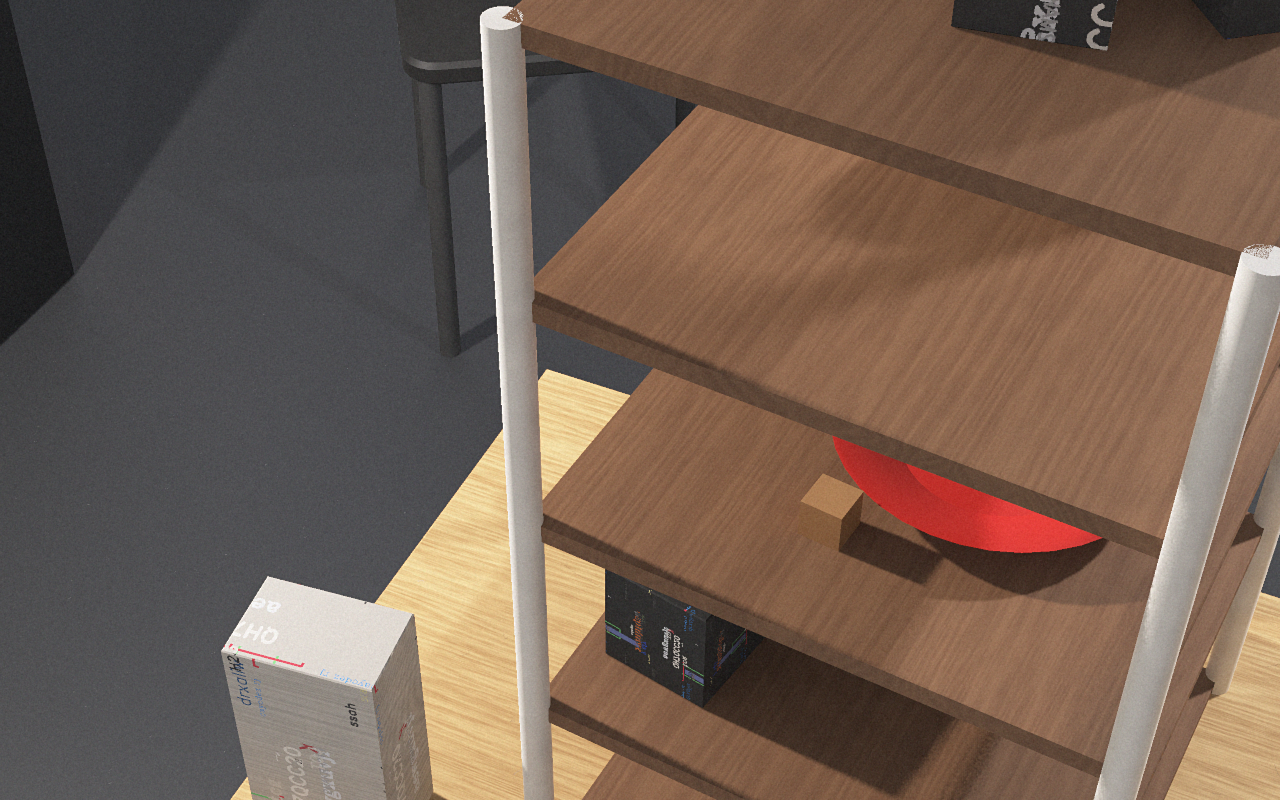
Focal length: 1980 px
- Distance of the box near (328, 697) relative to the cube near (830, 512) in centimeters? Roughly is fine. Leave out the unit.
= 32
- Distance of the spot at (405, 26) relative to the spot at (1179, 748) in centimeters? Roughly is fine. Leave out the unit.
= 145
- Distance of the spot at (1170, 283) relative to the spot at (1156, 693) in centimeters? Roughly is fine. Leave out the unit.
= 19
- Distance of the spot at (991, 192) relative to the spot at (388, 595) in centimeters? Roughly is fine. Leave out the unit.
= 73
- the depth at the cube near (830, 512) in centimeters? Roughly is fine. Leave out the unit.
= 97
